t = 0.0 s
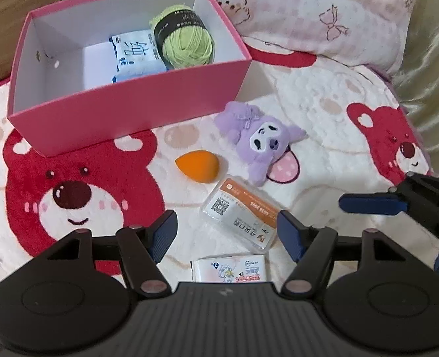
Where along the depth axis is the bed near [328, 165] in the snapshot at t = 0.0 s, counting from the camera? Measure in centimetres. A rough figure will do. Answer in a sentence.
The bed near [328, 165] in the snapshot at t = 0.0 s sits 35 centimetres from the camera.
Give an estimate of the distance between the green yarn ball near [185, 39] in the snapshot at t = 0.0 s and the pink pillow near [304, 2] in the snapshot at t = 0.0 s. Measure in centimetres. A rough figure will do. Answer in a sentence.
The green yarn ball near [185, 39] in the snapshot at t = 0.0 s and the pink pillow near [304, 2] in the snapshot at t = 0.0 s are 25 centimetres apart.
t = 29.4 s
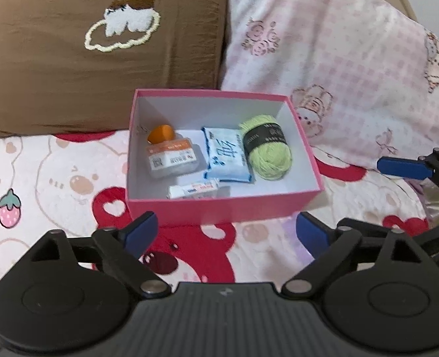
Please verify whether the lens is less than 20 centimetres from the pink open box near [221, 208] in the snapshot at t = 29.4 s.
No.
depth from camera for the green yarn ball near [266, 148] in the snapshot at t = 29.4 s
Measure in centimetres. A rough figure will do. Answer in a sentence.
Looking through the camera, the green yarn ball near [266, 148] in the snapshot at t = 29.4 s is about 42 centimetres away.
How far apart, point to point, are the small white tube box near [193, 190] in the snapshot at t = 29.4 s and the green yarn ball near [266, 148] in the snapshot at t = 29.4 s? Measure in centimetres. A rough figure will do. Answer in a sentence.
distance from the small white tube box near [193, 190] in the snapshot at t = 29.4 s to the green yarn ball near [266, 148] in the snapshot at t = 29.4 s is roughly 15 centimetres
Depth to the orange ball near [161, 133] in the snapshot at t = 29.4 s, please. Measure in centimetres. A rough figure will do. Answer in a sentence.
Looking through the camera, the orange ball near [161, 133] in the snapshot at t = 29.4 s is about 44 centimetres away.
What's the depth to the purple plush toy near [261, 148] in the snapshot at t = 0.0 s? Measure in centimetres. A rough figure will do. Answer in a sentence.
The purple plush toy near [261, 148] in the snapshot at t = 0.0 s has a depth from the camera of 31 centimetres.
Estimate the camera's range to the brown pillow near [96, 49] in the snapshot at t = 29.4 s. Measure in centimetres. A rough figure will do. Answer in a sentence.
From the look of it, the brown pillow near [96, 49] in the snapshot at t = 29.4 s is 37 centimetres from the camera.
